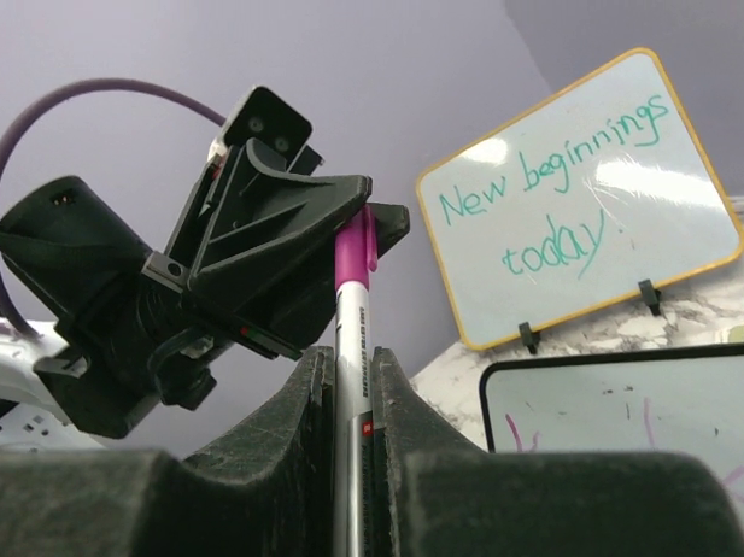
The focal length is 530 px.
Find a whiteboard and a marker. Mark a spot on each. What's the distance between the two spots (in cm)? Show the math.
Whiteboard: at (576, 205), depth ≈ 64.6 cm
Marker: at (356, 238), depth ≈ 17.9 cm
Difference in the image plane ≈ 27.1 cm
Depth difference = 64.6 − 17.9 = 46.7 cm
Total distance = √(difference in the image plane² + depth difference²) = √(27.1² + 46.7²) = 54.0 cm
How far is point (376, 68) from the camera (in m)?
0.770
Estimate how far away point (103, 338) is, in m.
0.297
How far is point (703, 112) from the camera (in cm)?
66.6
